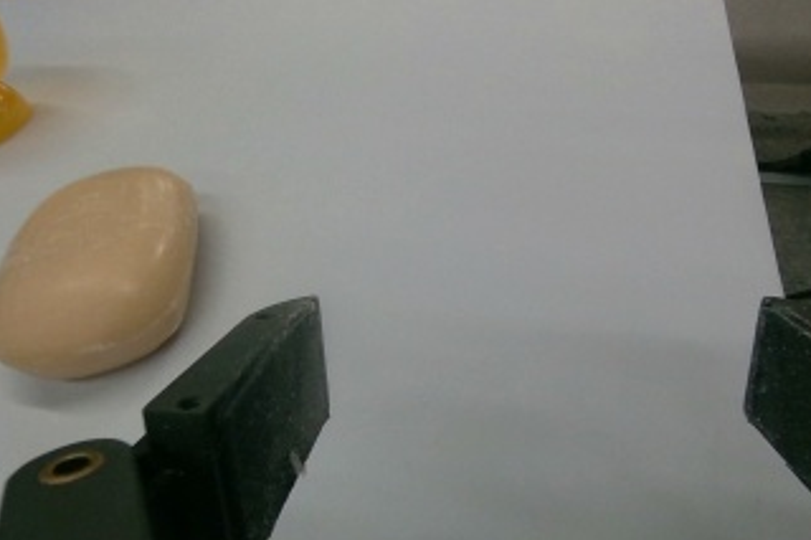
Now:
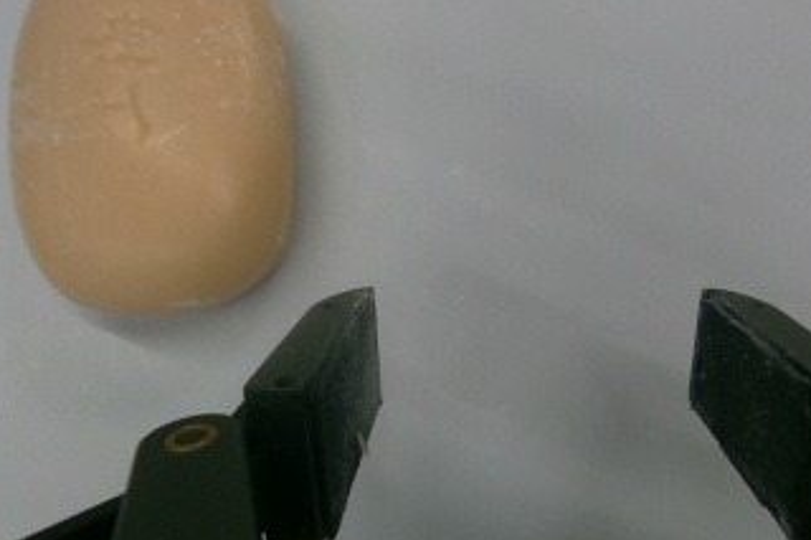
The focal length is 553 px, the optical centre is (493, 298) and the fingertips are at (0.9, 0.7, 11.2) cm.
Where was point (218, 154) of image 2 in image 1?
[132, 251]
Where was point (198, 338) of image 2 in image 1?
[105, 396]
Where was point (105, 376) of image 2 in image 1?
[19, 437]
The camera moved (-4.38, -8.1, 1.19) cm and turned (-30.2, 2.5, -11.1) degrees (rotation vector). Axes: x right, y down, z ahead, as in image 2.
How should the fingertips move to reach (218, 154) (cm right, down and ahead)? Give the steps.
Same point in image 1: (132, 251)
Lens distortion: small
Corrected for the turn = (132, 251) rotated by (30.2, -2.5, 11.1) degrees = (47, -201)
Disparity in y = -201 - 154 = -355 px
Pixels from centre = -201 - 298 = -499 px
Depth = (focal length * move down - pixels from centre * move ahead) / disparity = (553 * (-8.1) - (-499) * 1.19) / (-355) = (-4479.3 - (-593.81)) / (-355) = -3885.49 / (-355) = 10.9 cm
Right of the camera = (x - centre x) * depth / focal length = (218 - 493) * 10.9 / 553 = -5.4 cm
Down from the camera = (y - centre y) * depth / focal length = (154 - 298) * 10.9 / 553 = -2.8 cm
Offset = (right, down, depth) - fingertips = (-5.4, -2.8, 10.9) - (0.9, 0.7, 11.2) = (-6.3, -3.5, -0.3) cm
Between the fingers? no
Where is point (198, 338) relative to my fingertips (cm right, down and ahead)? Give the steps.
Same point in image 1: (105, 396)
Lens distortion: small
Corrected for the turn = (105, 396) rotated by (30.2, -2.5, 11.1) degrees = (48, 2)
Disparity in y = 2 - 338 = -336 px
Pixels from centre = 2 - 298 = -296 px
Depth = (focal length * move down - pixels from centre * move ahead) / disparity = (553 * (-8.1) - (-296) * 1.19) / (-336) = (-4479.3 - (-352.24)) / (-336) = -4127.06 / (-336) = 12.3 cm
Right of the camera = (x - centre x) * depth / focal length = (198 - 493) * 12.3 / 553 = -6.6 cm
Down from the camera = (y - centre y) * depth / focal length = (338 - 298) * 12.3 / 553 = 0.9 cm
Offset = (right, down, depth) - fingertips = (-6.6, 0.9, 12.3) - (0.9, 0.7, 11.2) = (-7.5, 0.2, 1.1) cm
Between the fingers? no
